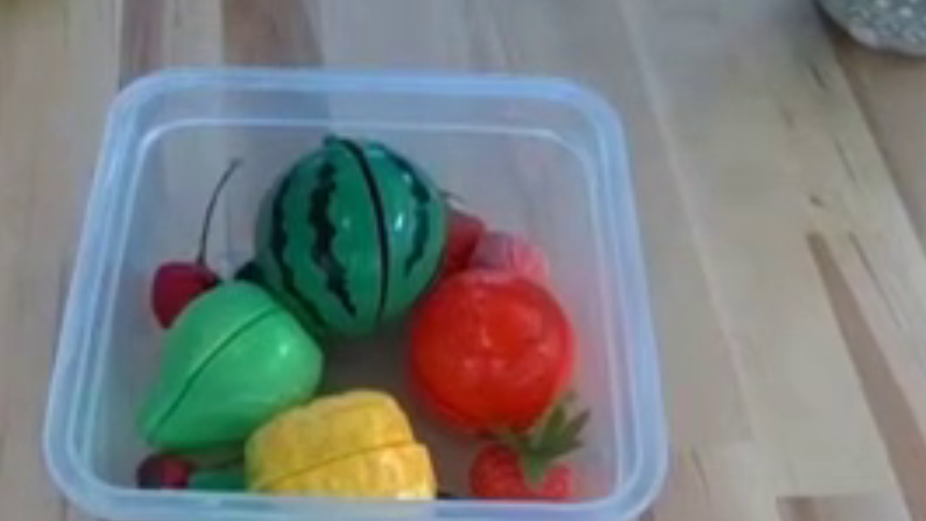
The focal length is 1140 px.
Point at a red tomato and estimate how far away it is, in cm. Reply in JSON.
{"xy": [487, 333], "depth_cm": 35.8}
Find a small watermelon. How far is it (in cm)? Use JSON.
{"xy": [354, 204], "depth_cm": 36.9}
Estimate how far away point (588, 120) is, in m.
0.377
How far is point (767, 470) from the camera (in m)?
0.379
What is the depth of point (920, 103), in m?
0.475
